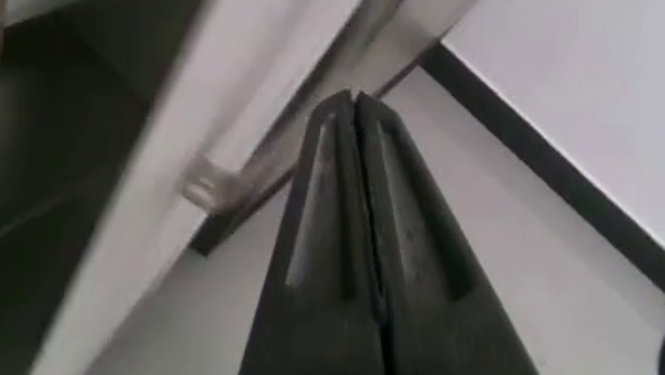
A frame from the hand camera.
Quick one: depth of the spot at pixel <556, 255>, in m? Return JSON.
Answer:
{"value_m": 1.51}
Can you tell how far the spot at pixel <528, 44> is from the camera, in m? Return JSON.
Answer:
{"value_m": 1.48}
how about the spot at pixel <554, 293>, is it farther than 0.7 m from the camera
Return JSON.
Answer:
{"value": true}
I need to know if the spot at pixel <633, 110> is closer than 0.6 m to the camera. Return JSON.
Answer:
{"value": false}
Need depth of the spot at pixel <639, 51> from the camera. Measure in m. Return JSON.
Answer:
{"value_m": 1.38}
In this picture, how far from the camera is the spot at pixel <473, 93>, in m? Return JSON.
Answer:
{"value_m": 1.61}
